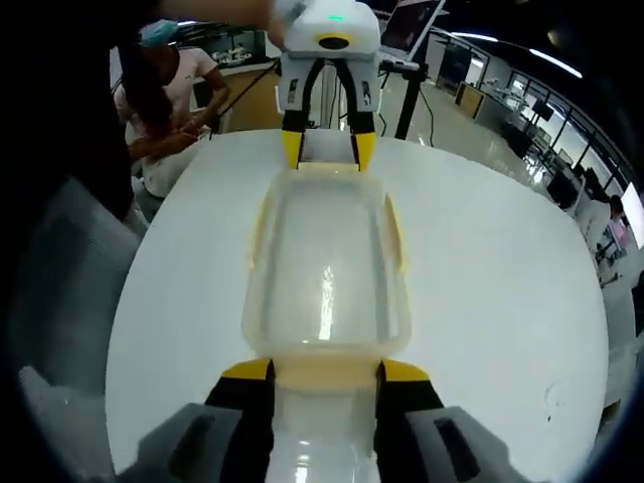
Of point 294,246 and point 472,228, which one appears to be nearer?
point 294,246

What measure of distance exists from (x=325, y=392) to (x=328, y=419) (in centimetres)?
2.4

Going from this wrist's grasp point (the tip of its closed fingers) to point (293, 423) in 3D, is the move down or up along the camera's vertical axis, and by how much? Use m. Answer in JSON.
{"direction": "down", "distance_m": 0.075}

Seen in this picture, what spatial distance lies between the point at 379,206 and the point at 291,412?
0.232 metres

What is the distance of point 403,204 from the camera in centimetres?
24.9

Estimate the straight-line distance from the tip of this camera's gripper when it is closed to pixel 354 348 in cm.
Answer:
4.1

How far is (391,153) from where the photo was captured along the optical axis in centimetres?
31.2

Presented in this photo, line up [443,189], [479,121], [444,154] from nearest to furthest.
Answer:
[443,189] → [444,154] → [479,121]

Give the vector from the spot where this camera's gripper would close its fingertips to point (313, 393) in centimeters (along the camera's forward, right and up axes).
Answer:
(1.6, -1.8, -5.2)

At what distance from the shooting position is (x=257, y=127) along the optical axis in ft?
4.505

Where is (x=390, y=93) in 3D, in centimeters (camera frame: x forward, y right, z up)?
(253.4, 112.1, 270.2)

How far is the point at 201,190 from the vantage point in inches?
9.93

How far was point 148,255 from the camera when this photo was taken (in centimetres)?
19.8

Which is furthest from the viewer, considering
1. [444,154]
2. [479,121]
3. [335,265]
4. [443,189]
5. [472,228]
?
[479,121]

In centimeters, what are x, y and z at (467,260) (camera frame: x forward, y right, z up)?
(21.3, 17.5, -0.1)

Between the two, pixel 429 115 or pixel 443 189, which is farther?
pixel 429 115

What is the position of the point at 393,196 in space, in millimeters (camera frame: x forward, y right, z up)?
(256, 93, 81)

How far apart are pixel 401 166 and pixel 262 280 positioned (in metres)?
0.266

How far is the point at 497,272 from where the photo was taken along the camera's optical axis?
0.678ft

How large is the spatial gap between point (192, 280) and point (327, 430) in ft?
0.614

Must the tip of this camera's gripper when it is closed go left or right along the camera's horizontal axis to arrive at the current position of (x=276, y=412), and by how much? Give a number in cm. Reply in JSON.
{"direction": "left", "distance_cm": 4.8}

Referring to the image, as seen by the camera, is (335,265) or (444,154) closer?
(335,265)

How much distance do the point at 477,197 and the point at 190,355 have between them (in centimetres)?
44.4

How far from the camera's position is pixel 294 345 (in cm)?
15.5

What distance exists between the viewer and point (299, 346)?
155 millimetres

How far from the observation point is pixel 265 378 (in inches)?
3.28

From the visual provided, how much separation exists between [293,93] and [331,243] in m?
0.163
